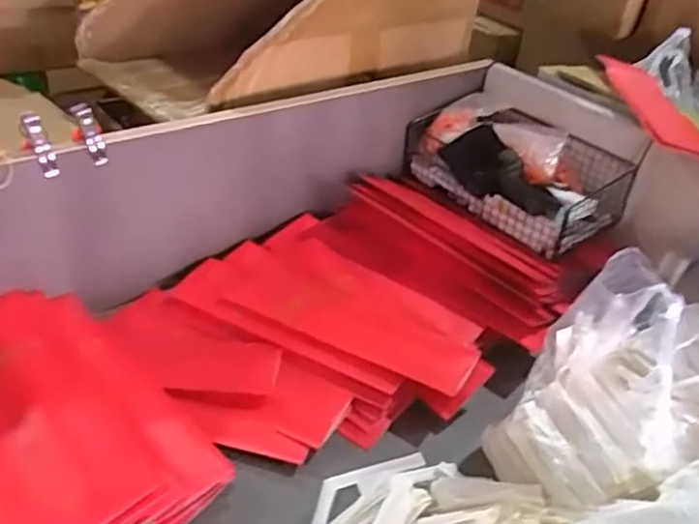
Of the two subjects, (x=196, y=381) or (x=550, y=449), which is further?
(x=196, y=381)

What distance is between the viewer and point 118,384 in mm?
589

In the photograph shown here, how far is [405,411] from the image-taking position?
67.8 cm

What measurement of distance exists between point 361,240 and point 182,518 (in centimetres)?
38.6

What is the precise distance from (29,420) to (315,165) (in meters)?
0.444

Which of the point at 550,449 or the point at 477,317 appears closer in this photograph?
the point at 550,449

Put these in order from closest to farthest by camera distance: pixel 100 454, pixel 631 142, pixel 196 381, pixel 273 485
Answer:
pixel 100 454
pixel 273 485
pixel 196 381
pixel 631 142

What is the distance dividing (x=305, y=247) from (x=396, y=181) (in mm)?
205

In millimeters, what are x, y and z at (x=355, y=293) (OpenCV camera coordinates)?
(7, 35, 743)

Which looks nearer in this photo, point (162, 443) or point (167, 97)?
point (162, 443)

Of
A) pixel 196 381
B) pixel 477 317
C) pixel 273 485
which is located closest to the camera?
pixel 273 485

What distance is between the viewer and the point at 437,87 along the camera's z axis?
90.7cm

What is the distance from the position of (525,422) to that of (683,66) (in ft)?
2.551

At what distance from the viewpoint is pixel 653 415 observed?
0.500 meters

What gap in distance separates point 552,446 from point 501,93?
1.892 feet

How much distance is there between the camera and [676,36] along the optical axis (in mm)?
1040

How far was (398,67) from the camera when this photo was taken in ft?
3.095

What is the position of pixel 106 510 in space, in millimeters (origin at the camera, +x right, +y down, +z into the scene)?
(-177, 182, 481)

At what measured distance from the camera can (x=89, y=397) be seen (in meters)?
0.572

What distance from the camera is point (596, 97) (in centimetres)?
89.0

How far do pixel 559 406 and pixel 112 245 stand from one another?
18.68 inches

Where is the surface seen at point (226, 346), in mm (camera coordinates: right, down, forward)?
(-128, 88, 682)

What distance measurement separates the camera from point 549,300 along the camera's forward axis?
72.7 cm
